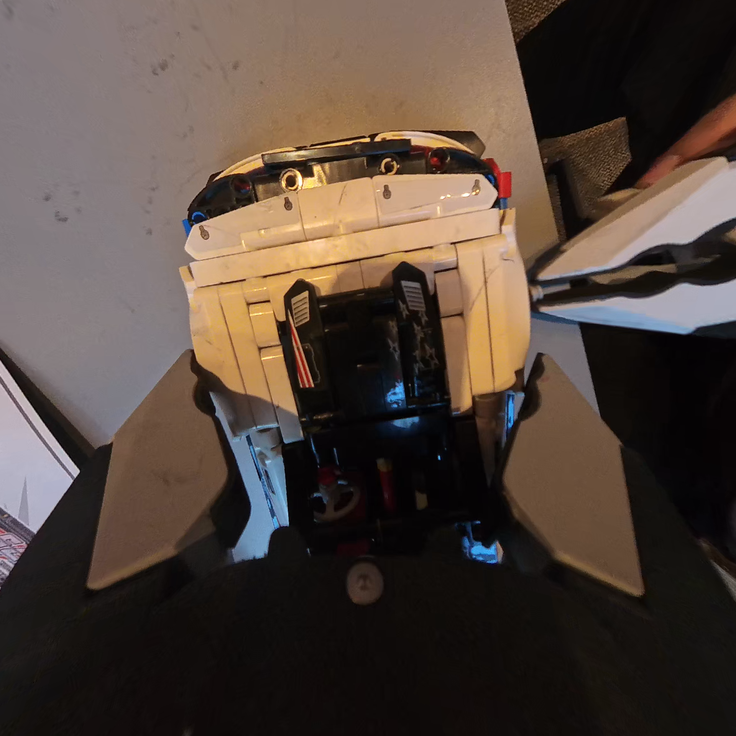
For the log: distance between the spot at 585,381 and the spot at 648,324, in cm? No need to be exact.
5 cm.
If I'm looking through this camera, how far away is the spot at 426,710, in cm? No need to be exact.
4 cm.
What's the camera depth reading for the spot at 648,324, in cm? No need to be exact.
13 cm.
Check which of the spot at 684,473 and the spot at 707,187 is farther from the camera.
The spot at 684,473.
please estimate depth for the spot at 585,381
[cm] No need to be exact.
17 cm.
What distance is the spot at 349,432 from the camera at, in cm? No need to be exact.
11 cm.
